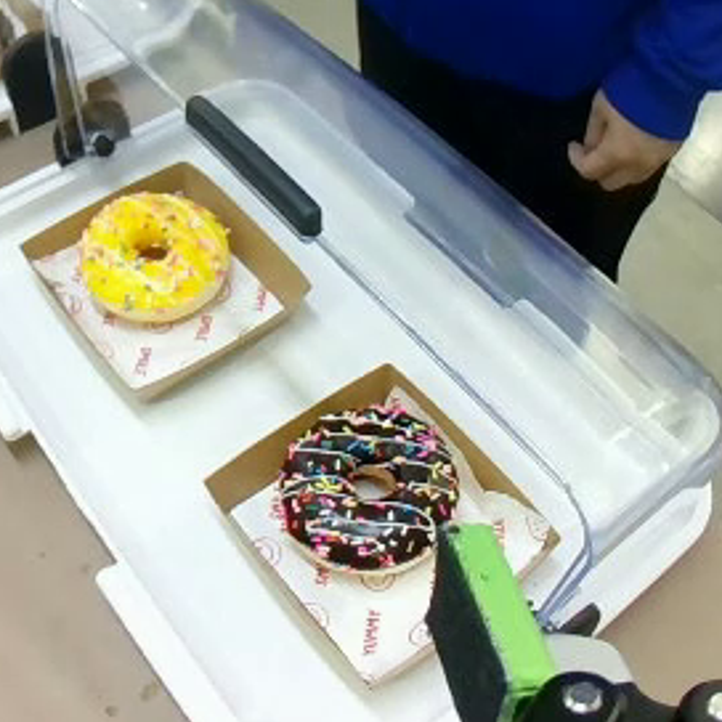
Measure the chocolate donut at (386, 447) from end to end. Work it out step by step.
Actual size ≈ 9.2 cm
Edge pixels: (280, 488), (457, 488)
Size in pixels = 457 - 280 = 177 px
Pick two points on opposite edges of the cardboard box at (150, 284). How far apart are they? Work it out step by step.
Actual size ≈ 13.5 cm
Edge pixels: (71, 331), (256, 223)
Size in pixels = √((256 - 71)² + (331 - 223)²) = 214 px
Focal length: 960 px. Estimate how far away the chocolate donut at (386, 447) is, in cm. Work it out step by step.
Depth = focal length × actual size / size in pixels = 960 × 9.2 / 177 = 49.9 cm
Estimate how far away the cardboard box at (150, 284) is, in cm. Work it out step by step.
Depth = focal length × actual size / size in pixels = 960 × 13.5 / 214 = 60.6 cm
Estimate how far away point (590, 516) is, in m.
0.328
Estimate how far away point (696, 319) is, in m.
1.627
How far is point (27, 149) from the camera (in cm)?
71.4
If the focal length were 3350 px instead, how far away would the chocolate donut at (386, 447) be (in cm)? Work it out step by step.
Depth = focal length × actual size / size in pixels = 3350 × 9.2 / 177 = 174.1 cm
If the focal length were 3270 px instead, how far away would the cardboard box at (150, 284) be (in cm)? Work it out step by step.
Depth = focal length × actual size / size in pixels = 3270 × 13.5 / 214 = 206.3 cm
